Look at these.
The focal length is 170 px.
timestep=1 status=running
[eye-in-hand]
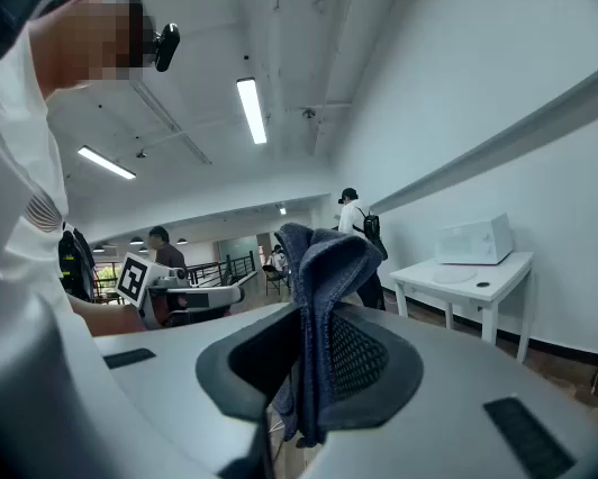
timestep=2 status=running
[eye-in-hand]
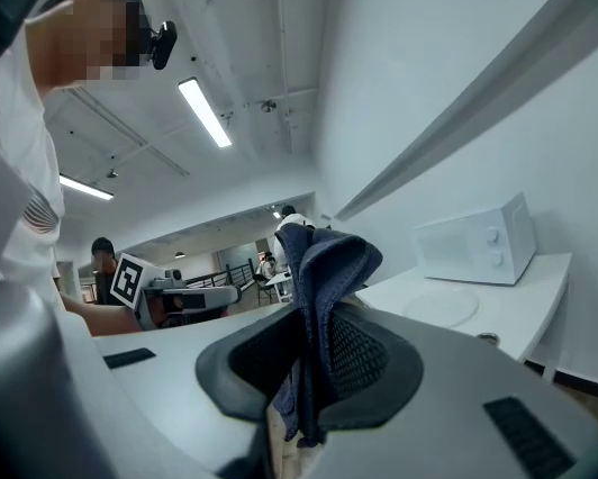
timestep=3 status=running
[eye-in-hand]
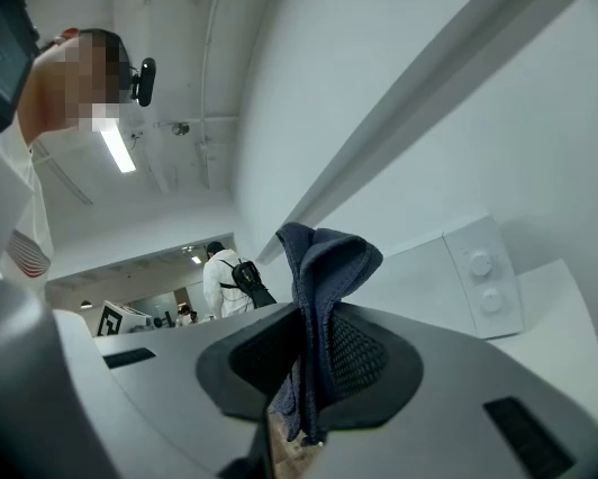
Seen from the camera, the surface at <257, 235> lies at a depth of 2.40 m.
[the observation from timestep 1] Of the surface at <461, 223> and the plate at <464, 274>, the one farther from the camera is the surface at <461, 223>.
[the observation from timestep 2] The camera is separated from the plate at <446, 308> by 0.42 m.
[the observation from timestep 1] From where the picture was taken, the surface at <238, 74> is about 1.66 m away.
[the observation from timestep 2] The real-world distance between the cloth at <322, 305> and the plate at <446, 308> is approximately 0.59 m.
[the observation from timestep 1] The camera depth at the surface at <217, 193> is 3.78 m.
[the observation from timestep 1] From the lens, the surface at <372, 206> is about 2.53 m away.
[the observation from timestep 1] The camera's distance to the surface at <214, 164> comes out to 3.80 m.
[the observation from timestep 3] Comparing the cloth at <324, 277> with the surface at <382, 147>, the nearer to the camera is the cloth at <324, 277>.
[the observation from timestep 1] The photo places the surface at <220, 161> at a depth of 3.81 m.
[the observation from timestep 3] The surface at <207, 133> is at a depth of 1.97 m.
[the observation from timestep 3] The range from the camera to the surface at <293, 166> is 1.10 m.
